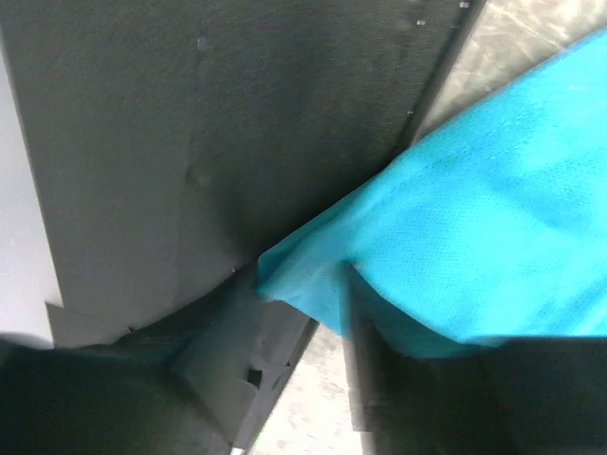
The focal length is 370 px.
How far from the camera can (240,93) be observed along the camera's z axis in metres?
0.106

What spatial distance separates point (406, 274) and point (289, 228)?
0.157 feet

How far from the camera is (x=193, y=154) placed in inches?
4.74

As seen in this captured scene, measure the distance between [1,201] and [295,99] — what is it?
0.401ft

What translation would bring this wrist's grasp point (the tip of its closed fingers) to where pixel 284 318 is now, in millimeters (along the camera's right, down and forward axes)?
(-7, 24, 21)

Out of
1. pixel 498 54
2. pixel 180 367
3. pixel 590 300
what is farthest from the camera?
pixel 590 300

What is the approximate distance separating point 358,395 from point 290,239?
0.064 meters

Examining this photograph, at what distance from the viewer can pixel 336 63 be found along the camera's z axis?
0.327ft

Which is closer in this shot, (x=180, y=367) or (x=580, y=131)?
(x=180, y=367)

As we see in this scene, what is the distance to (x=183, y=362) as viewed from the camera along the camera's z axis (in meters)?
0.064

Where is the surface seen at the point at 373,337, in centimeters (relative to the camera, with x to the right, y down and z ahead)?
(1.3, 2.3, 7.7)

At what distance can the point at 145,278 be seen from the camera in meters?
0.161

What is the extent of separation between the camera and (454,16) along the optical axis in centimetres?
9.1

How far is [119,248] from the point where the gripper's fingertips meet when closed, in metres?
0.073

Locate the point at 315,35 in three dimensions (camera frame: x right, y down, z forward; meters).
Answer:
(0.001, -0.049, 0.095)

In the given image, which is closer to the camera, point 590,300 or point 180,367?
point 180,367

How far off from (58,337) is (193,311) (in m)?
0.154

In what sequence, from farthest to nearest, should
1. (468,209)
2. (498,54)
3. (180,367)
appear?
(468,209) → (498,54) → (180,367)

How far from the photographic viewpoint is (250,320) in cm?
13.0

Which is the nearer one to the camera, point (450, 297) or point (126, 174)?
point (126, 174)

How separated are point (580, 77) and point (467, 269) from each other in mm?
71

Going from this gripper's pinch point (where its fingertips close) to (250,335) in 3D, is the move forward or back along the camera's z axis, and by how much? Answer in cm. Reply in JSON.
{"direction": "back", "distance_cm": 1.9}

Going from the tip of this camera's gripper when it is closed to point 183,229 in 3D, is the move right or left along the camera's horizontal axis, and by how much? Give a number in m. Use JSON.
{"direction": "left", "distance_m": 0.043}

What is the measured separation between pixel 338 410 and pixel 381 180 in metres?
0.164

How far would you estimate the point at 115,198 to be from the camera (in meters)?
0.134

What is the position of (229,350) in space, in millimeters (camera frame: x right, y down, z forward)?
(-21, 32, 97)

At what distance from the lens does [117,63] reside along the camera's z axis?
0.341ft
